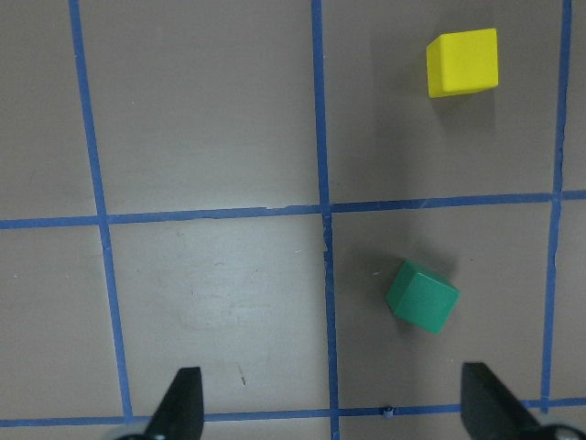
Aligning the TCP with the green cube at column 422, row 297 requires a shift to the right.
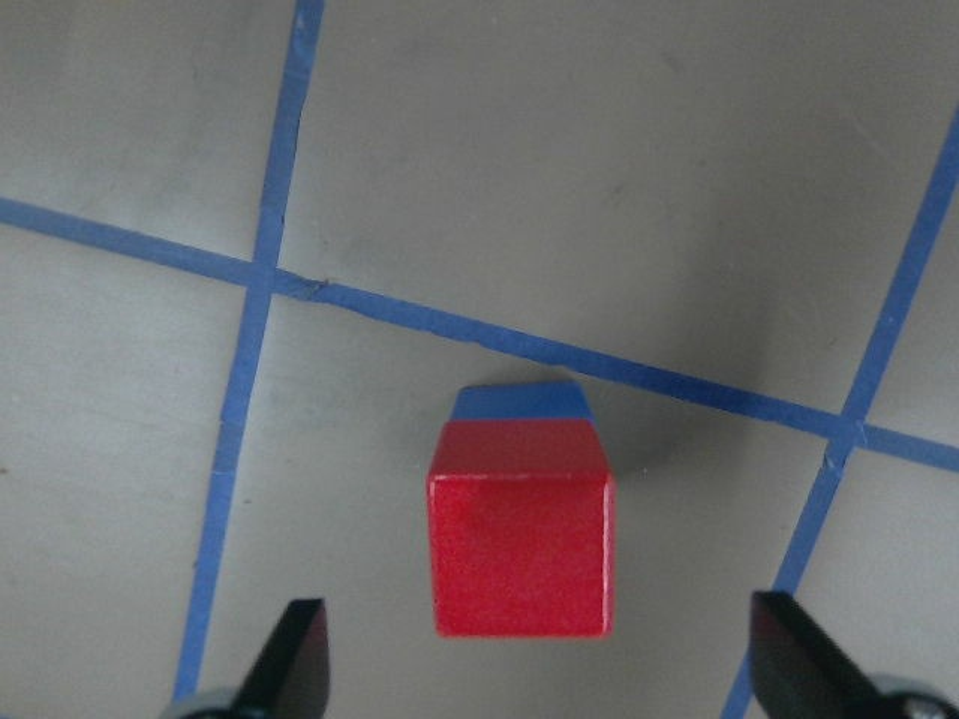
Aligning the TCP with the blue block at column 544, row 400 requires a shift to the right.
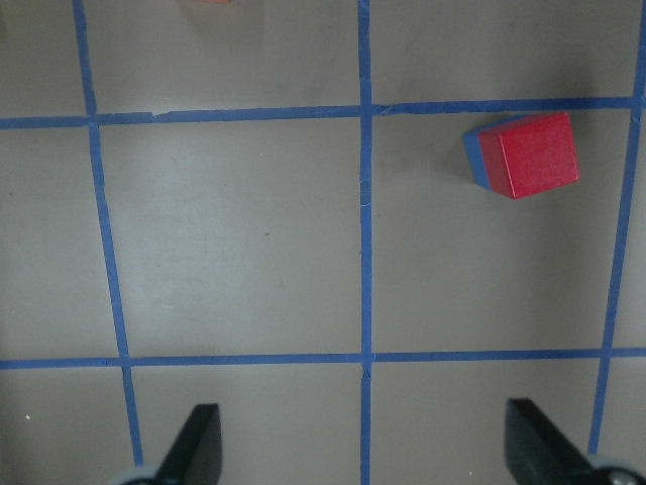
Aligning the TCP with the red block at column 528, row 152 requires a shift to the right.
